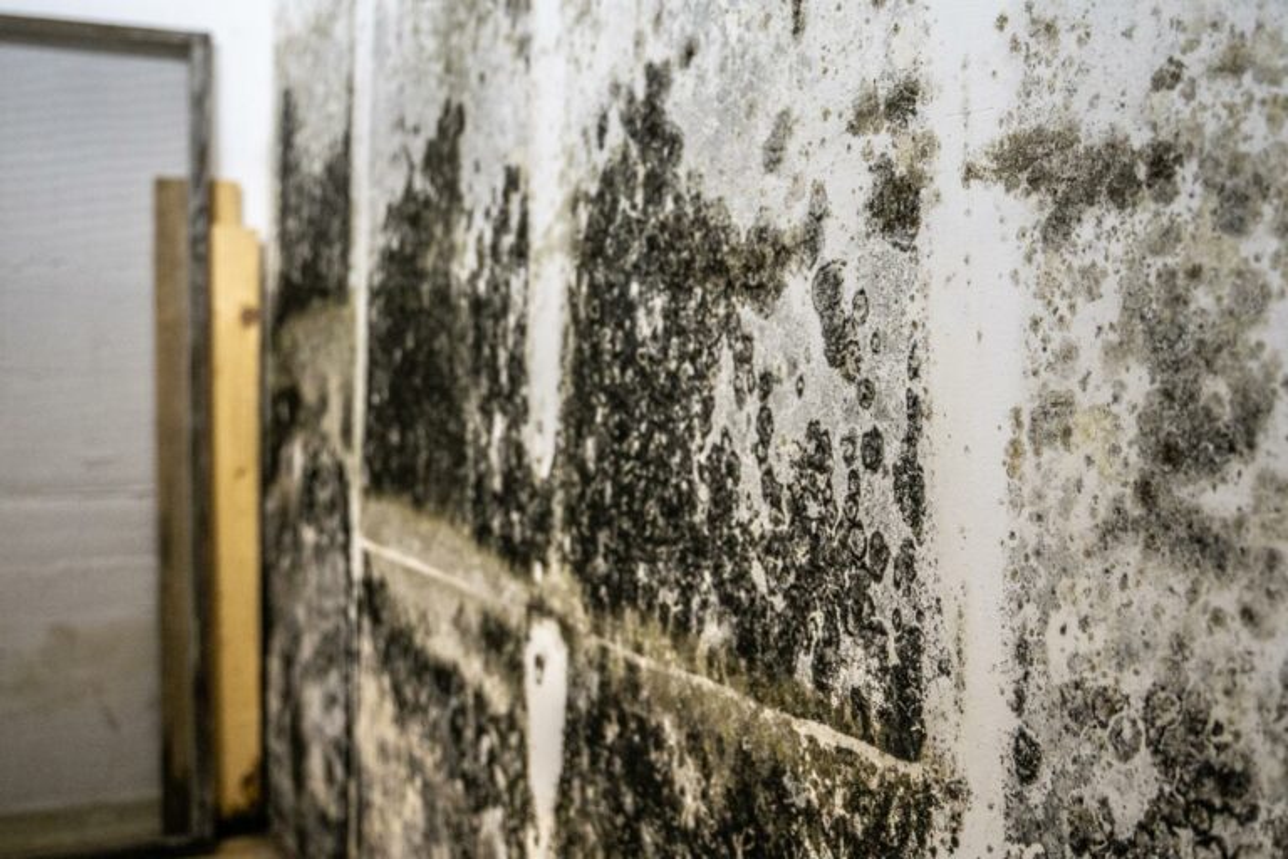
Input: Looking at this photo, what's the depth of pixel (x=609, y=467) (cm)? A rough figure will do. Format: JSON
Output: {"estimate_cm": 192}
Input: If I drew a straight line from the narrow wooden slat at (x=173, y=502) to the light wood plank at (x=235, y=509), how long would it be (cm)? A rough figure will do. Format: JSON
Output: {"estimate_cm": 11}
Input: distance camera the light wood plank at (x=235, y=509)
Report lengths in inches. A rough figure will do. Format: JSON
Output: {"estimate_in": 125}
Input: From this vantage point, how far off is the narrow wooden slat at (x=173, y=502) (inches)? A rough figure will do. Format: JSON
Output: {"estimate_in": 125}
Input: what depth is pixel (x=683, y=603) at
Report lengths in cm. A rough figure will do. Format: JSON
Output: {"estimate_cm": 181}
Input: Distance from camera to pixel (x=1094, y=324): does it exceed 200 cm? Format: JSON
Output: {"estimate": false}
